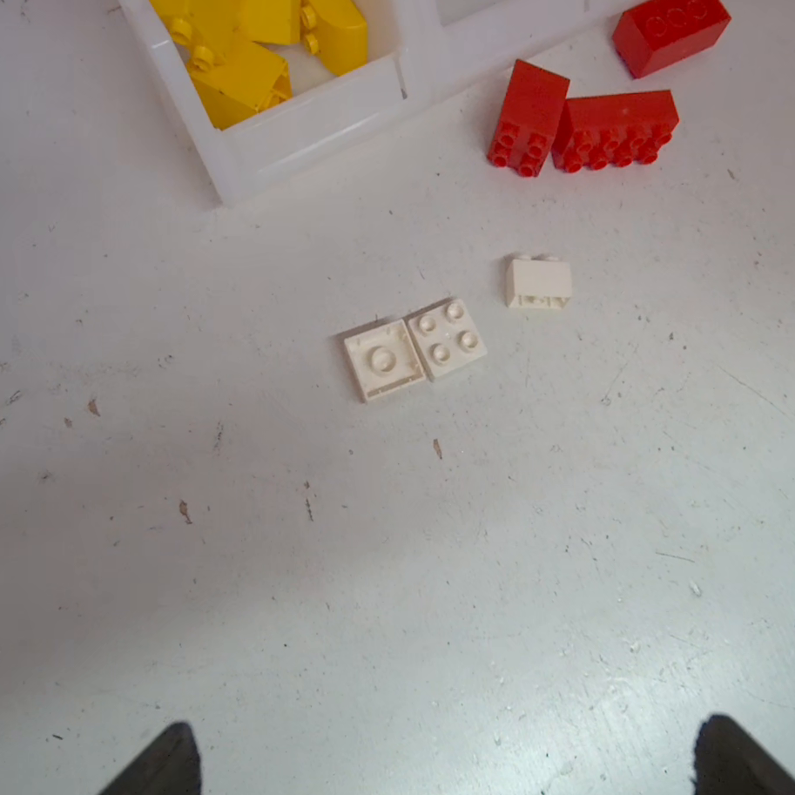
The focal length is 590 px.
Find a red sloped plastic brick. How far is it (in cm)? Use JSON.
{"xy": [671, 25], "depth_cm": 35.4}
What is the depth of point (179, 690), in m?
0.26
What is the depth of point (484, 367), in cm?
31.1
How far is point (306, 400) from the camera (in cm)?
29.3
